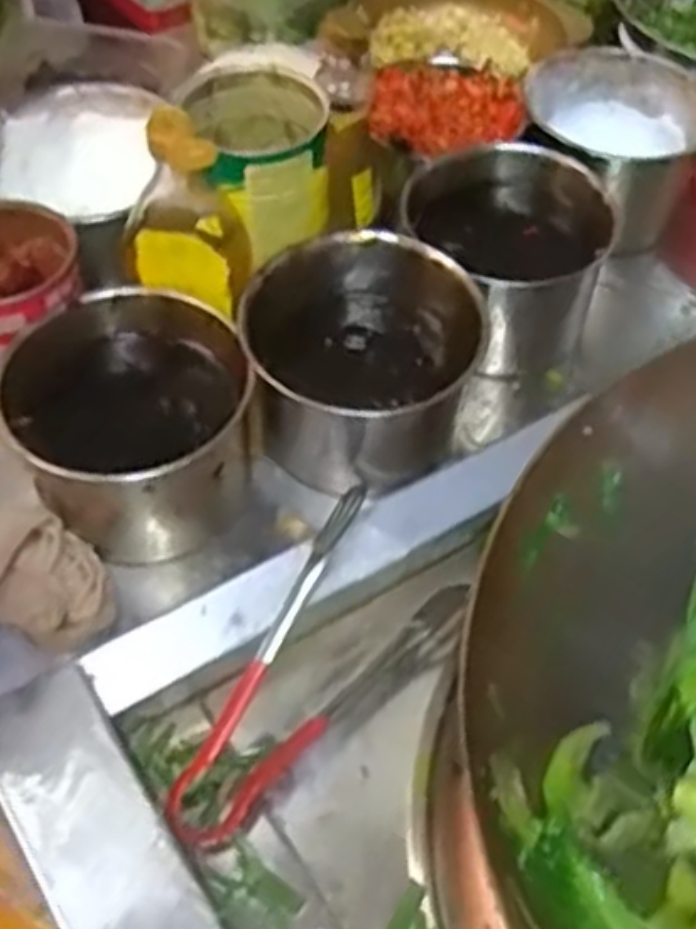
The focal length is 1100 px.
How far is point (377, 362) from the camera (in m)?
0.68
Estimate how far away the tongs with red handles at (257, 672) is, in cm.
66.6
